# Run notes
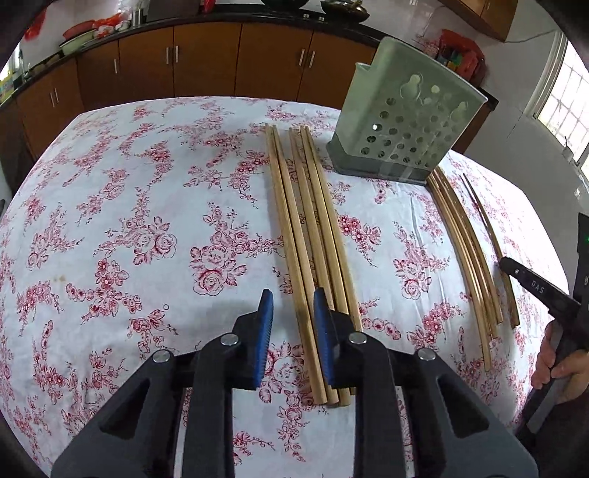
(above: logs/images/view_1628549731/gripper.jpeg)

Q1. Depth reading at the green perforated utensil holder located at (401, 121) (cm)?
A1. From the viewpoint of this photo, the green perforated utensil holder located at (401, 121) is 17.0 cm away.

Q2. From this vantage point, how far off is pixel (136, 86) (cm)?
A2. In this image, the depth of pixel (136, 86) is roughly 89.8 cm.

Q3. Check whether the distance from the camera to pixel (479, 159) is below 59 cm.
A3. no

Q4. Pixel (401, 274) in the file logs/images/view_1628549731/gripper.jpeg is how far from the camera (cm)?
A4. The camera is separated from pixel (401, 274) in the file logs/images/view_1628549731/gripper.jpeg by 16.6 cm.

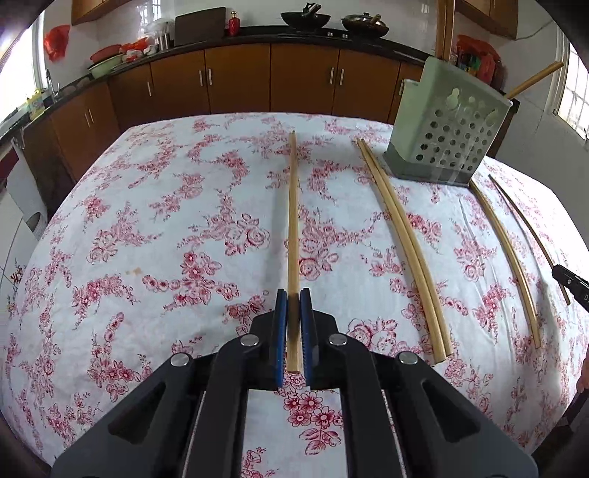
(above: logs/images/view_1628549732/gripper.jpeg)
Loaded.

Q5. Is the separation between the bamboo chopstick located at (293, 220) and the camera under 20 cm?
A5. yes

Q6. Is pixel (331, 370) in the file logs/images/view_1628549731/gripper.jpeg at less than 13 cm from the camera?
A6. yes

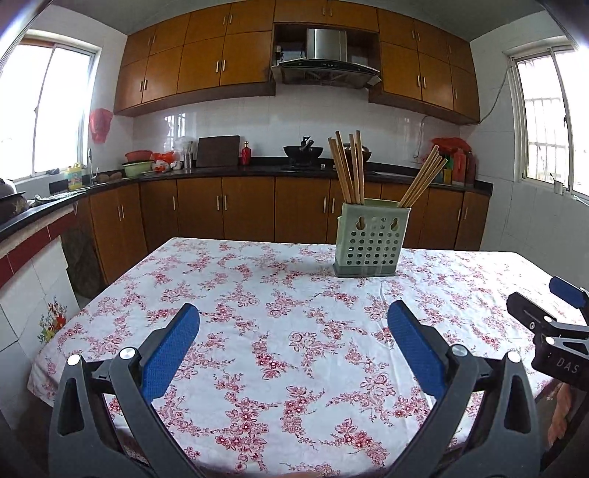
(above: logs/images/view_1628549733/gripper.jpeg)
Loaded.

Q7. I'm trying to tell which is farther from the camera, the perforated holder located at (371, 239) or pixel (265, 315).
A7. In this photo, of the perforated holder located at (371, 239) and pixel (265, 315), the more distant one is the perforated holder located at (371, 239).

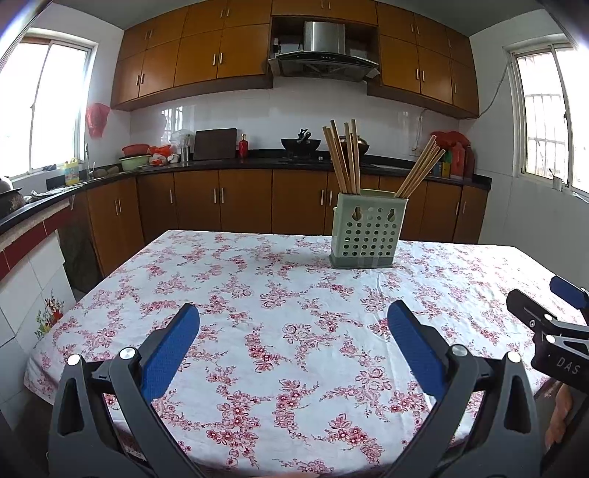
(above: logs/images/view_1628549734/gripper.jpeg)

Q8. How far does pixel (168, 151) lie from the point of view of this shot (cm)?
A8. In camera coordinates, pixel (168, 151) has a depth of 187.0 cm.

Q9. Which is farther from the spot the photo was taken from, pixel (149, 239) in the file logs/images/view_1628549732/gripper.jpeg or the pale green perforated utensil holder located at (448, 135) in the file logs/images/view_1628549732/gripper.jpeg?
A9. Of pixel (149, 239) in the file logs/images/view_1628549732/gripper.jpeg and the pale green perforated utensil holder located at (448, 135) in the file logs/images/view_1628549732/gripper.jpeg, the more distant from the viewpoint is the pale green perforated utensil holder located at (448, 135) in the file logs/images/view_1628549732/gripper.jpeg.

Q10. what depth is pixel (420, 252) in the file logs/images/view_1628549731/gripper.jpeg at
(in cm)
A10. The photo places pixel (420, 252) in the file logs/images/view_1628549731/gripper.jpeg at a depth of 18.3 cm.

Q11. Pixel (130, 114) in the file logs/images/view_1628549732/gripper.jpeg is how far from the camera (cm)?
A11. From the lens, pixel (130, 114) in the file logs/images/view_1628549732/gripper.jpeg is about 110.3 cm away.

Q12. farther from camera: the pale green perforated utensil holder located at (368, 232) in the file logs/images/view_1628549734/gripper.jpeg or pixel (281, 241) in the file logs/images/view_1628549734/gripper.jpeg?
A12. Looking at the pale green perforated utensil holder located at (368, 232) in the file logs/images/view_1628549734/gripper.jpeg and pixel (281, 241) in the file logs/images/view_1628549734/gripper.jpeg, the one further back is pixel (281, 241) in the file logs/images/view_1628549734/gripper.jpeg.

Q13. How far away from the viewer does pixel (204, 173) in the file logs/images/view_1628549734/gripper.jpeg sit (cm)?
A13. The distance from the camera to pixel (204, 173) in the file logs/images/view_1628549734/gripper.jpeg is 149.3 cm.

